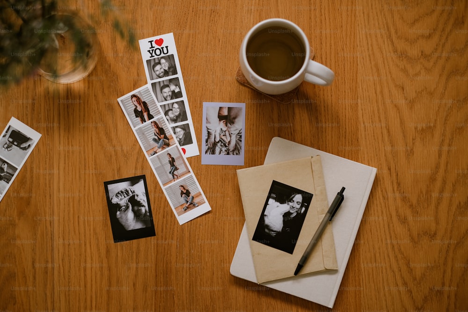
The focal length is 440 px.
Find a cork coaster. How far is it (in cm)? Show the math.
Location: (275, 97)
Endpoints: (241, 84), (298, 86)
Span in pixels = √((298 − 241)² + (86 − 84)²) = 57 px
Physical span ≈ 8.0 cm
Depth = focal length × physical span / span in pixels = 440 × 8.0 / 57 = 61.8 cm
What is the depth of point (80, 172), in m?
0.628
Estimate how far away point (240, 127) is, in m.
0.624
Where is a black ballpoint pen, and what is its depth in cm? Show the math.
Location: (321, 229)
Endpoints: (295, 274), (343, 187)
Span in pixels = √((343 − 295)² + (274 − 187)²) = 99 px
Physical span ≈ 13.7 cm
Depth = focal length × physical span / span in pixels = 440 × 13.7 / 99 = 60.9 cm
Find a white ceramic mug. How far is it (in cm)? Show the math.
Location: (279, 58)
Endpoints: (243, 40), (331, 83)
Span in pixels = √((331 − 243)² + (83 − 40)²) = 98 px
Physical span ≈ 12.5 cm
Depth = focal length × physical span / span in pixels = 440 × 12.5 / 98 = 56.1 cm
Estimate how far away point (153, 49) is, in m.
0.624
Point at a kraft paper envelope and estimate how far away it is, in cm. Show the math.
Location: (313, 217)
Endpoints: (279, 163), (299, 274)
Span in pixels = √((299 − 279)² + (274 − 163)²) = 113 px
Physical span ≈ 15.7 cm
Depth = focal length × physical span / span in pixels = 440 × 15.7 / 113 = 61.1 cm
